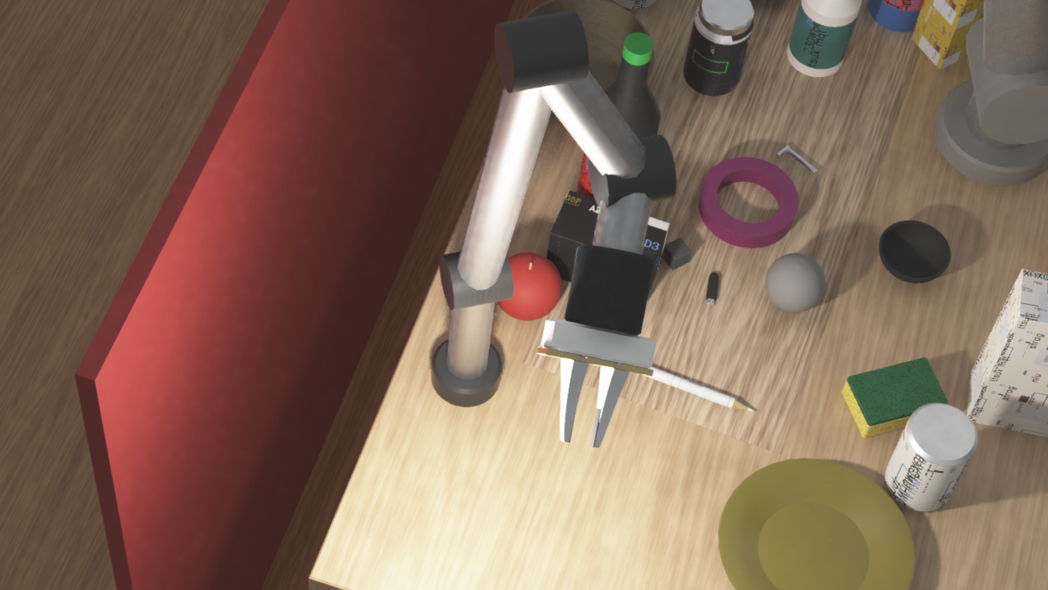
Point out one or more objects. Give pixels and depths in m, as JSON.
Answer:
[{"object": "jar", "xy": [718, 46], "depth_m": 2.432}, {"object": "bowl", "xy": [914, 251], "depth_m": 2.407}]

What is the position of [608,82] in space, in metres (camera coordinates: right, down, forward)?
(0.102, -0.255, 2.509)

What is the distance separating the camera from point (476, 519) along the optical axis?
7.151 ft

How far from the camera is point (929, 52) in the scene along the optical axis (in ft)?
8.42

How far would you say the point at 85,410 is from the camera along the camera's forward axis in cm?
195.9

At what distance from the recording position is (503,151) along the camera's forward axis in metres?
1.80

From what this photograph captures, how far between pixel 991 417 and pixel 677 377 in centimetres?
34.4

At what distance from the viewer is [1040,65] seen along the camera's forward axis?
2335 mm

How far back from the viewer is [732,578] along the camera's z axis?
2143mm

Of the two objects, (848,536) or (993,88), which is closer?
(848,536)

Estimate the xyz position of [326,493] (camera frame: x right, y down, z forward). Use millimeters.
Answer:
(-292, 293, 3090)

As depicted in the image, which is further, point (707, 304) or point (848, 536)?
point (707, 304)

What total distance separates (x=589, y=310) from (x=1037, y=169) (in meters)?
0.89

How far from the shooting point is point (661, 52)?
2.55 metres

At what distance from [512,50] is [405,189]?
5.025 feet

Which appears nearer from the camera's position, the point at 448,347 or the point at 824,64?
the point at 448,347

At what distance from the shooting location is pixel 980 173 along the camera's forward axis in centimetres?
245.8

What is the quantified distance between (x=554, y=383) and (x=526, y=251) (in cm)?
17.6
